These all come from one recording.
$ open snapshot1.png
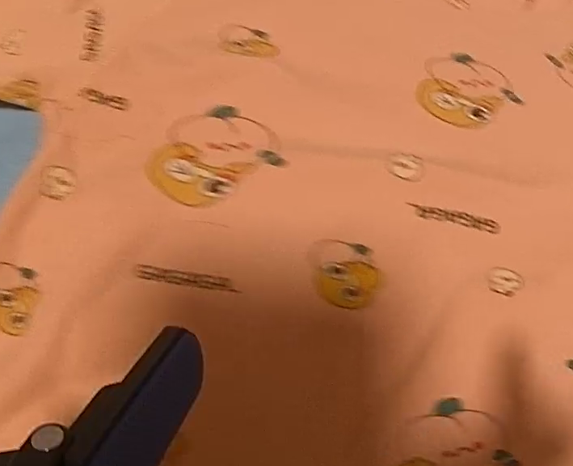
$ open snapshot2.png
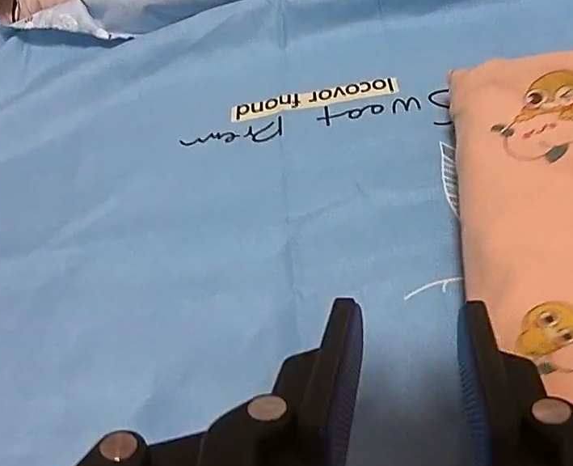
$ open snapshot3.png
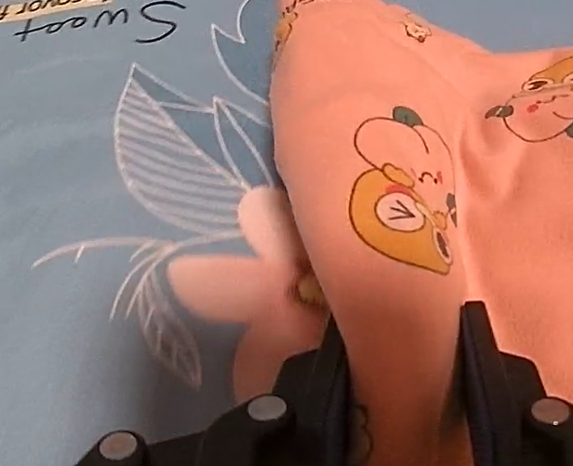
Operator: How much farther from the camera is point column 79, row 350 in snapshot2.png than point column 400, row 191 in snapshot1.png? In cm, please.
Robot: 5.4 cm
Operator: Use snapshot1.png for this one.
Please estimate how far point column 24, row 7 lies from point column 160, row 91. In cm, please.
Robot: 9.2 cm
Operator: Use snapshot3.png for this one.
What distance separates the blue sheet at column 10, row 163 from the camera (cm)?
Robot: 18.2 cm
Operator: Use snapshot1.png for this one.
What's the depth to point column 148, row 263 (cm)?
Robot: 16.3 cm
